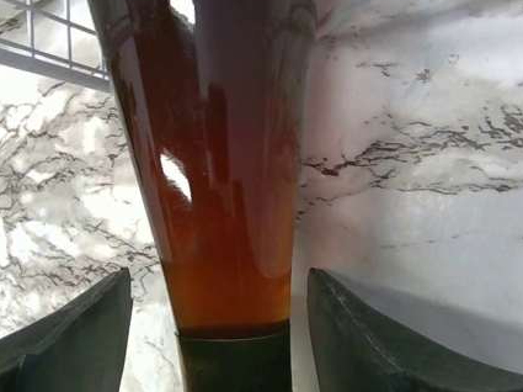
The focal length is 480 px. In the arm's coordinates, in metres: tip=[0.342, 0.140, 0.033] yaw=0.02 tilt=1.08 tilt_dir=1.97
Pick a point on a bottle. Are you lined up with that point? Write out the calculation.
Bottle: pixel (203, 4)
Where the gripper would land, going straight down: (217, 283)
Gap right in the picture ≈ 0.028 m (as if seen from straight overhead; perspective puts the point's pixel left of the landing spot)
Gap up in the picture ≈ 0.062 m
Picture right, in the arm's axes = (cos(yaw), sin(yaw)) = (cos(0.02), sin(0.02)) = (1.000, 0.020)
Picture up, in the arm's axes = (-sin(yaw), cos(yaw)) = (-0.020, 1.000)
Move = gap right × picture right + gap up × picture up = 0.028 × (1.000, 0.020) + 0.062 × (-0.020, 1.000) = (0.027, 0.063) m
Target = tip + move = (0.342, 0.140) + (0.027, 0.063) = (0.369, 0.203) m
Length of the move = √(0.027² + 0.063²) = 0.069 m
Lined up (within 0.02 m)? 0.069 ≥ 0.02, so no
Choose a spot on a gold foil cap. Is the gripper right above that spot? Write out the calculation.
Gold foil cap: pixel (236, 380)
Where the gripper would land, going straight down: (217, 283)
Gap right in the picture ≈ 0.025 m
Gap up in the picture ≈ -0.021 m
Picture right, in the arm's axes = (cos(yaw), sin(yaw)) = (cos(0.02), sin(0.02)) = (1.000, 0.020)
Picture up, in the arm's axes = (-sin(yaw), cos(yaw)) = (-0.020, 1.000)
Move = gap right × picture right + gap up × picture up = 0.025 × (1.000, 0.020) + (-0.021) × (-0.020, 1.000) = (0.025, -0.021) m
Target = tip + move = (0.342, 0.140) + (0.025, -0.021) = (0.367, 0.119) m
Length of the move = √(0.025² + (-0.021)²) = 0.033 m
Lined up (within 0.02 m)? 0.033 ≥ 0.02, so no
